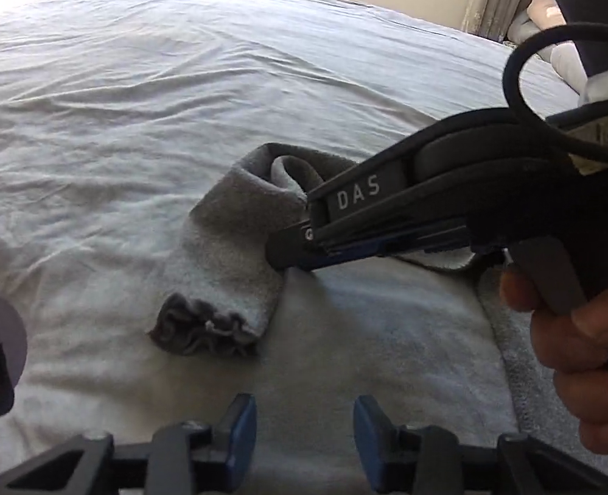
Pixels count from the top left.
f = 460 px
Query: Determine the distance from the spot at (44, 405) to the spot at (414, 339). Answer in cm. Roughly is fine. Leave out the unit.
Result: 17
Query: The spot at (139, 210) or the spot at (53, 53): which one is nearer the camera?
Result: spot at (139, 210)
Query: If you stretched a string from the spot at (53, 53) straight to the spot at (313, 443), how long would it be in cm? Roughly is fine. Leave out the unit.
Result: 58
Query: If I'm looking through this camera, how far away is the spot at (44, 405) in cm? Roughly is fine. Leave out the unit.
Result: 15
